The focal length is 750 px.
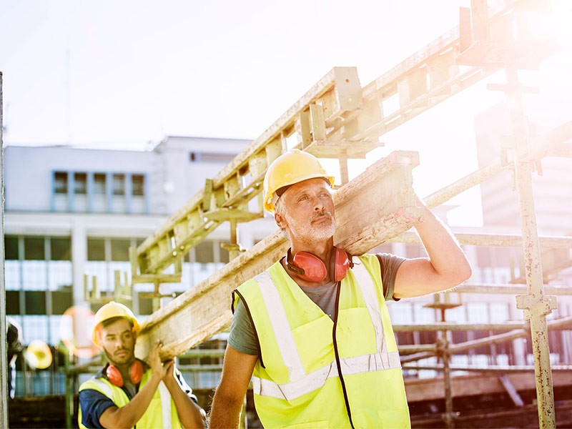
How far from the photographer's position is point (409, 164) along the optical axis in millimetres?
3264

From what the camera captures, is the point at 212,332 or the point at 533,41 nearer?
the point at 533,41

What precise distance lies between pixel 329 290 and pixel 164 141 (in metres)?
30.4

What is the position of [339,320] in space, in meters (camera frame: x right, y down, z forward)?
(0.24, 0.48, 3.42)

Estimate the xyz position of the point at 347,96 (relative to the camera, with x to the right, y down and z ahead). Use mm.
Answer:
(436, -835, 5305)

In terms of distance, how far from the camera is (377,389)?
10.8ft

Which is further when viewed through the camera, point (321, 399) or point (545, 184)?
point (545, 184)

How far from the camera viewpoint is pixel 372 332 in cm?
344

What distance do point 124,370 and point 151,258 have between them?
5.27 metres

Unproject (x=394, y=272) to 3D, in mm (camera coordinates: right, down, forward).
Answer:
(534, 287, 3703)

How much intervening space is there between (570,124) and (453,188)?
0.96 metres

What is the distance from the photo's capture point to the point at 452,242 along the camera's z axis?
3.45 metres

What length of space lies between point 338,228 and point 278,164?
45 cm

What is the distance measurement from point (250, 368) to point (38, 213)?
28.3 m

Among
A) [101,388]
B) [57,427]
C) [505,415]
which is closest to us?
[101,388]

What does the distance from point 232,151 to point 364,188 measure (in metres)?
31.5

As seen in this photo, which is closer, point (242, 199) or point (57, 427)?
point (242, 199)

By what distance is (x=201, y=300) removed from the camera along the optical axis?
5281mm

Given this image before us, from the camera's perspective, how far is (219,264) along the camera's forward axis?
30.9 m

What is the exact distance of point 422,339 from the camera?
2925 centimetres

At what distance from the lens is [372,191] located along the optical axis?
3.50 m

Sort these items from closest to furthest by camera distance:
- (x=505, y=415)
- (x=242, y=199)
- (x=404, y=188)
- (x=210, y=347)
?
(x=404, y=188), (x=242, y=199), (x=505, y=415), (x=210, y=347)

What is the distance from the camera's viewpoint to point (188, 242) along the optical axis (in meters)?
9.61
